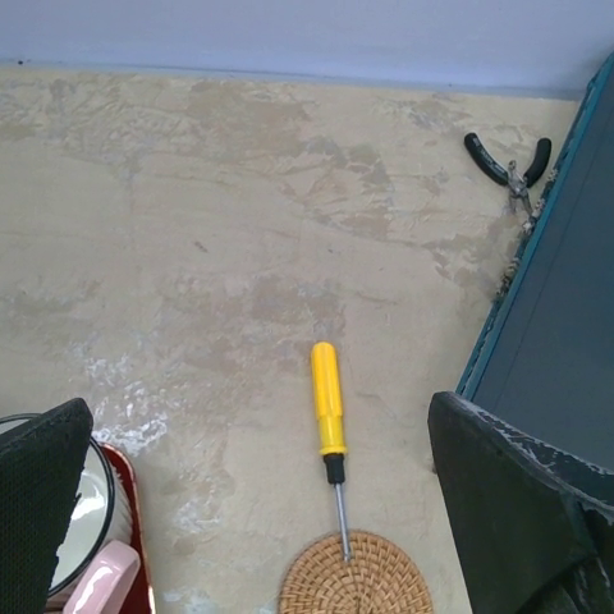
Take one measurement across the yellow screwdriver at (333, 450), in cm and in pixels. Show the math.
Physical size ≈ 14.6 cm
Opposite edges: (321, 341), (345, 560)
Apparent size = √((345 − 321)² + (560 − 341)²) = 220 px
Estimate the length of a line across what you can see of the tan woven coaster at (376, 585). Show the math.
Physical size ≈ 8.4 cm
Opposite edges: (288, 572), (418, 572)
Apparent size = 418 − 288 = 130 px
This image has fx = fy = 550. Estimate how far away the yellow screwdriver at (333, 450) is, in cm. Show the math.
Depth = focal length × physical size / apparent size = 550 × 14.6 / 220 = 36.5 cm
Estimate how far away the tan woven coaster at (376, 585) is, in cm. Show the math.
Depth = focal length × physical size / apparent size = 550 × 8.4 / 130 = 35.5 cm
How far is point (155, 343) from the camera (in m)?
0.401
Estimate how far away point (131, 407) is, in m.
0.379
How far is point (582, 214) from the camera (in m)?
0.441
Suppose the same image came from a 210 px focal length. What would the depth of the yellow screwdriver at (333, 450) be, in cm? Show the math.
Depth = focal length × physical size / apparent size = 210 × 14.6 / 220 = 13.9 cm
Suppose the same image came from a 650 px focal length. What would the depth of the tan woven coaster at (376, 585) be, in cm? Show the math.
Depth = focal length × physical size / apparent size = 650 × 8.4 / 130 = 42.0 cm
